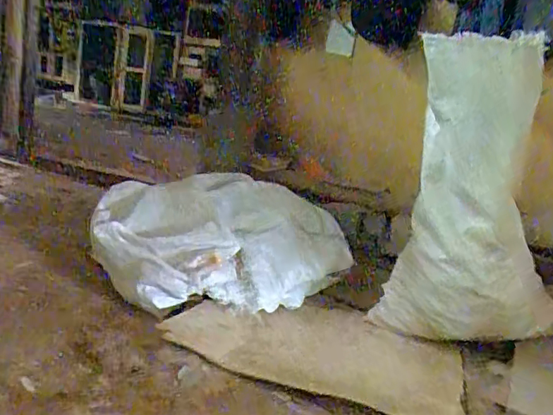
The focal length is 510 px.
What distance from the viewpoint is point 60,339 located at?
120.4 centimetres

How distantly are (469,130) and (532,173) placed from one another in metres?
0.191

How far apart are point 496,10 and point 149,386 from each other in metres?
1.075

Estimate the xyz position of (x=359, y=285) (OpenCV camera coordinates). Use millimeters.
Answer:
(236, 222, 1455)

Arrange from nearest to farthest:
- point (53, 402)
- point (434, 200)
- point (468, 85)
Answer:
1. point (53, 402)
2. point (468, 85)
3. point (434, 200)

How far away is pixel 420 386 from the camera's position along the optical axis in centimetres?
126.5

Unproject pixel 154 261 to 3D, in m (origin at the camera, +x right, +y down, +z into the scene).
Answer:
(-0.339, 0.150, 1.437)

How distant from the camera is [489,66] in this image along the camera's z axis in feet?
3.888

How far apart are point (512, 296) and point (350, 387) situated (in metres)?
0.470

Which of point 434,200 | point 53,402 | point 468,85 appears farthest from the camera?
point 434,200

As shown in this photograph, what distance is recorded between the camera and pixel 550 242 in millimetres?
1251

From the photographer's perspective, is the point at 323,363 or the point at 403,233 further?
the point at 403,233

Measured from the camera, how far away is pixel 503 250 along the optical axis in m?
1.296

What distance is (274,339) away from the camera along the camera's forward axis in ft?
4.409

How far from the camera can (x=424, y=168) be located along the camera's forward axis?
130.4 cm

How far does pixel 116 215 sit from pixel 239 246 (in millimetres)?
366

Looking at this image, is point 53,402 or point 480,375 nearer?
point 53,402

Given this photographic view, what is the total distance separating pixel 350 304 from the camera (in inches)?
56.70

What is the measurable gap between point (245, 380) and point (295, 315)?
0.319m

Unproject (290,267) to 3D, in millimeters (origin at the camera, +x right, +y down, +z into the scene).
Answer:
(41, 170, 1451)

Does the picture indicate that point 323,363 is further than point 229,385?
Yes

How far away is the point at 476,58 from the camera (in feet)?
3.827

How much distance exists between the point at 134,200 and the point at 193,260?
0.762ft
